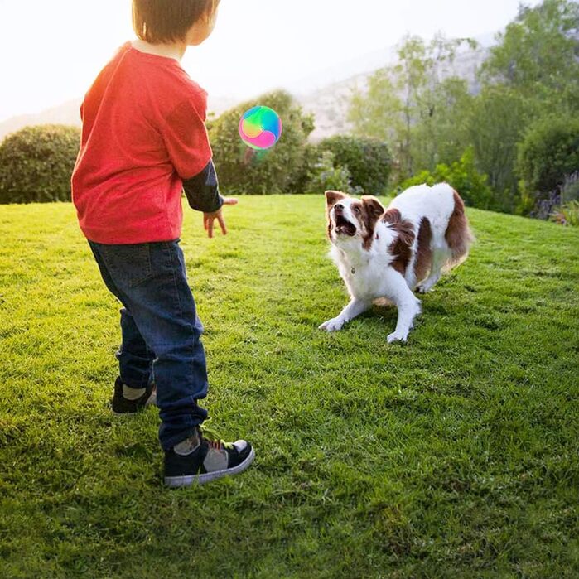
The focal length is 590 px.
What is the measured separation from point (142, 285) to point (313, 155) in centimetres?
981

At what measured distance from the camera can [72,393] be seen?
273cm

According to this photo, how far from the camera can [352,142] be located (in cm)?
1185

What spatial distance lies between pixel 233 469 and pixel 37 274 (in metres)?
2.90

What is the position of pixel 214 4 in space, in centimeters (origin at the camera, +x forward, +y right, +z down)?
(199, -25, -96)

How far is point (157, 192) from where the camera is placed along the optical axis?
78.8 inches

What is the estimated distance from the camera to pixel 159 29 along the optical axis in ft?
6.33

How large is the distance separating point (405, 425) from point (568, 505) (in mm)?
702

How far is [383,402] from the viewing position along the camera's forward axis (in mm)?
2714

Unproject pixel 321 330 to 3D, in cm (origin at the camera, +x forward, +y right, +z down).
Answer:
(363, 20, 25)

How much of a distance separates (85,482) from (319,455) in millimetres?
867

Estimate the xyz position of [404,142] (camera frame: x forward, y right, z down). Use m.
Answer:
(24.59, 4.79, -6.13)

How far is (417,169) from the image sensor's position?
885 inches

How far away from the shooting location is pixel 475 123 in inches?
750

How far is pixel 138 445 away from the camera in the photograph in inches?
93.0

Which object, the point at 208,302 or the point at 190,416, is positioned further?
the point at 208,302

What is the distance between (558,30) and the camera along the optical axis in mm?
24750

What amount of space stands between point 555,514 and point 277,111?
952 centimetres

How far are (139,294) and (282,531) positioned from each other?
924mm

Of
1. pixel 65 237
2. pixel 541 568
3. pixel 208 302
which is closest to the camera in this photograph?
pixel 541 568

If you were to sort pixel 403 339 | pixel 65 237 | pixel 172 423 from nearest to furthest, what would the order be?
pixel 172 423, pixel 403 339, pixel 65 237

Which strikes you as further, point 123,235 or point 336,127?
point 336,127

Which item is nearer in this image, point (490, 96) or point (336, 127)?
point (490, 96)
